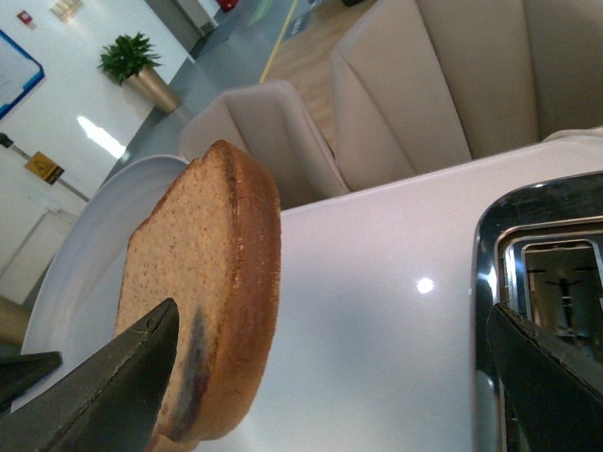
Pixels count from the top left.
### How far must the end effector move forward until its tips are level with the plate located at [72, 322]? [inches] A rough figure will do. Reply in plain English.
The plate lies ahead of the gripper tips, along the gripper axis, by 5 inches.

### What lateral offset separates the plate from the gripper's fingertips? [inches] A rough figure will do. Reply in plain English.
The sideways correction needed to align the end effector with the plate is 7 inches to the left.

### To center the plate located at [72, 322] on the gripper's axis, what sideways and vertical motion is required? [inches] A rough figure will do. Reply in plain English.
To line the gripper up with the plate located at [72, 322] in its own frame, it should move 7 inches to the left and 5 inches down.

